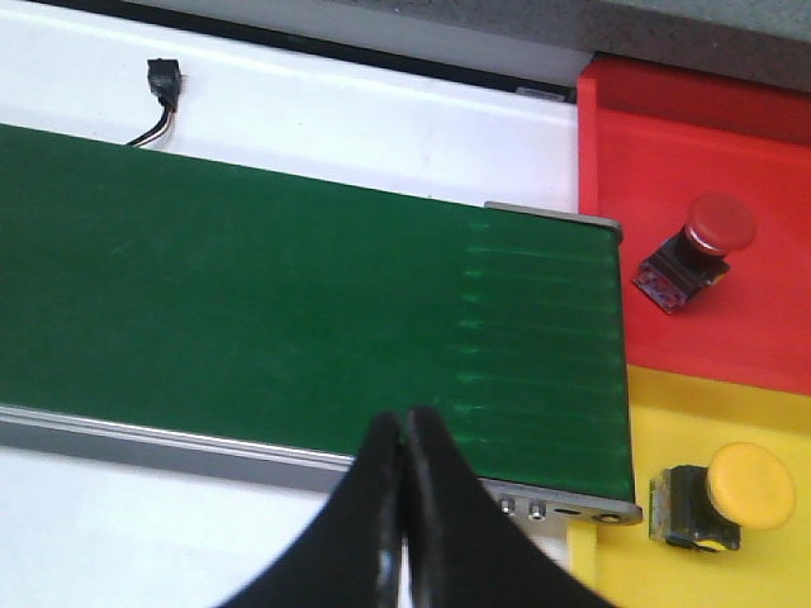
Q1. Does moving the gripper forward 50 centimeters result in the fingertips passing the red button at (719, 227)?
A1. Yes.

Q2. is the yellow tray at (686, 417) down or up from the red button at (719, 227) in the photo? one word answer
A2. Down.

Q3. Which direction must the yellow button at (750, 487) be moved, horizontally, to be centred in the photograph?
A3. Left.

